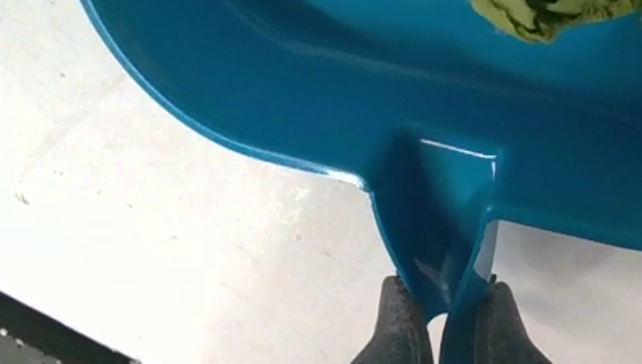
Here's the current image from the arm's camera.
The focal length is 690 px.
Camera-to-surface at (85, 315) range? Use metres. 0.263 metres
How much further from the lens than the surface at (444, 101) is the surface at (621, 315)? Use metres. 0.030 metres
distance from camera to the surface at (314, 122)? Use metres. 0.118 metres
Checking: how far is the surface at (444, 101) from the surface at (85, 315)? Use metres. 0.188 metres
